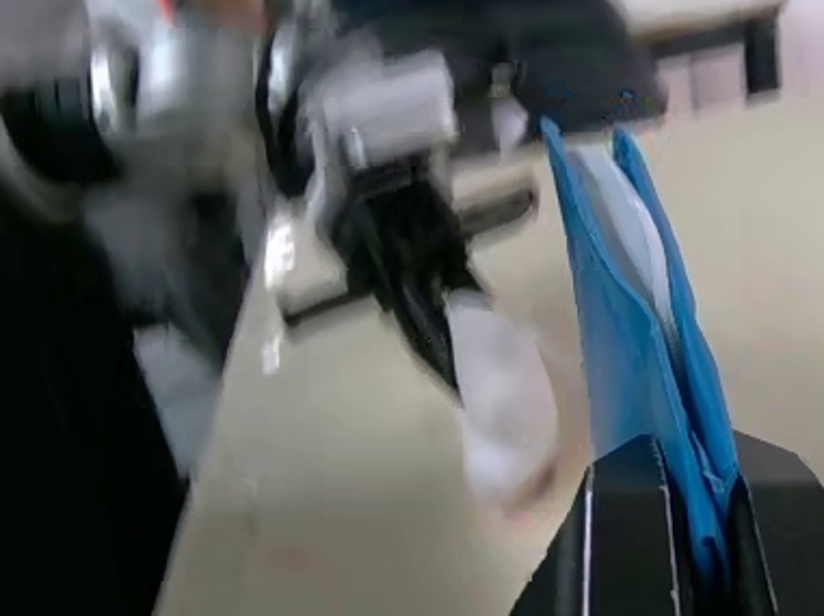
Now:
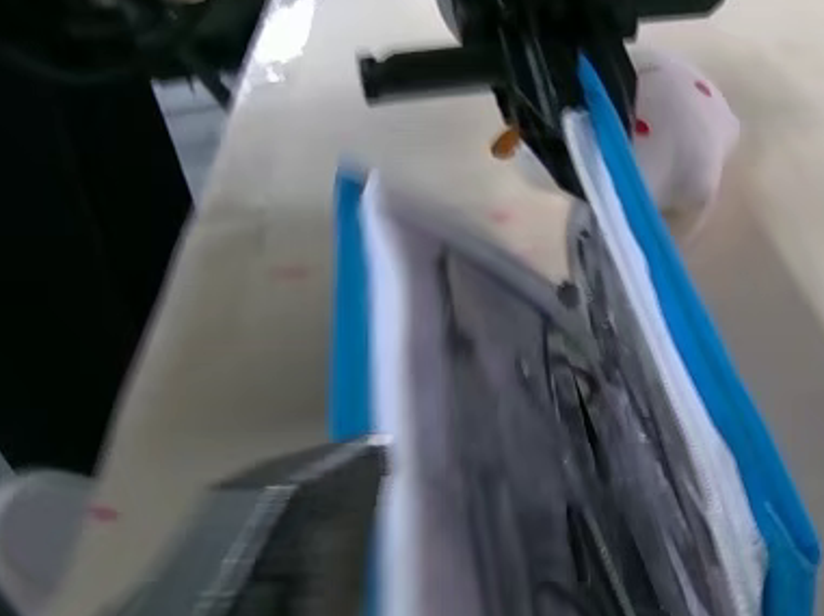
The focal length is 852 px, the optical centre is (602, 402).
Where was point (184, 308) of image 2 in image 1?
[183, 609]
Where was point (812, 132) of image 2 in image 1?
[763, 371]
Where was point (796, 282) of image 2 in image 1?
hidden
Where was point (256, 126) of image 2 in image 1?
[244, 411]
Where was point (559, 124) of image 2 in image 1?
moved
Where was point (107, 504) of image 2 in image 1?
out of view
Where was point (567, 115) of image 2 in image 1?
moved
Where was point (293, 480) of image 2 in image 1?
on the gripper
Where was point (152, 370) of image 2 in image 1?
out of view
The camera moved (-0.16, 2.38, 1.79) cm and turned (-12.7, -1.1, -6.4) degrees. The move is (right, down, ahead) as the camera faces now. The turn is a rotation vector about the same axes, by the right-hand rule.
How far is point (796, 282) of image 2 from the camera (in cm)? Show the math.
Match in image 1: hidden, so can't triangulate
Depth ≈ 28.3 cm
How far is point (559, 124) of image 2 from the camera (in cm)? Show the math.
Match in image 1: it moved, so can't triangulate
Depth ≈ 22.9 cm
